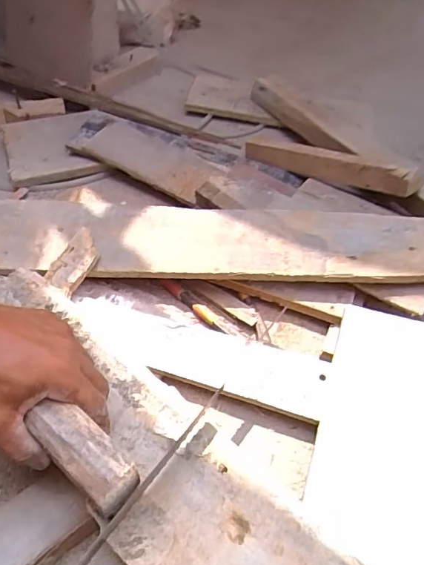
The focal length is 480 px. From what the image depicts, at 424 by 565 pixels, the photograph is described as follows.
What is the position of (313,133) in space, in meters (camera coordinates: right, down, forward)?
(0.173, -0.254, 0.816)

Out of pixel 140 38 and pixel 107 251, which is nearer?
pixel 107 251

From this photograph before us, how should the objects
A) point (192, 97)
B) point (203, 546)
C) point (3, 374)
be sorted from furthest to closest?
1. point (192, 97)
2. point (203, 546)
3. point (3, 374)

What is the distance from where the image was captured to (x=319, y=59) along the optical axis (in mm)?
1109

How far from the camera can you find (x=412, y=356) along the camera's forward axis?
0.51 m

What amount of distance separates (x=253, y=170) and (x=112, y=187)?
223 mm

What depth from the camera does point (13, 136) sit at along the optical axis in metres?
0.81

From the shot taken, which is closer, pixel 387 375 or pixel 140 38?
pixel 387 375

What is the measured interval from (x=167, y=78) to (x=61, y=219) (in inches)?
21.44

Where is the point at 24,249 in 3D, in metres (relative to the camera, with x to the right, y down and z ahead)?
(-0.233, -0.041, 0.590)

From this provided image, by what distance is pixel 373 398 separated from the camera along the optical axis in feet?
1.68

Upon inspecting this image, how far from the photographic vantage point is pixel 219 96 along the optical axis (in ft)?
2.94

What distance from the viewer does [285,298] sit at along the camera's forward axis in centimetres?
58.9

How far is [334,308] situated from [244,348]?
0.13 m

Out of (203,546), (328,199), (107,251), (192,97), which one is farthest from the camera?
(192,97)

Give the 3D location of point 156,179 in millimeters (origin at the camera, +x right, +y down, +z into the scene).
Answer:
(-84, -154, 713)

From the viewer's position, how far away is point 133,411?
1.442ft

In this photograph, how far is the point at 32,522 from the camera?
15.23 inches

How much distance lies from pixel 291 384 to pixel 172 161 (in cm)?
40.7

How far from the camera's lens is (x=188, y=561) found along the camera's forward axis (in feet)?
1.20

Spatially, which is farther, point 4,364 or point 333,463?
point 333,463

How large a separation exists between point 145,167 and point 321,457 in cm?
48.3

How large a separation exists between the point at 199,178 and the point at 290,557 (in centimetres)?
51.1
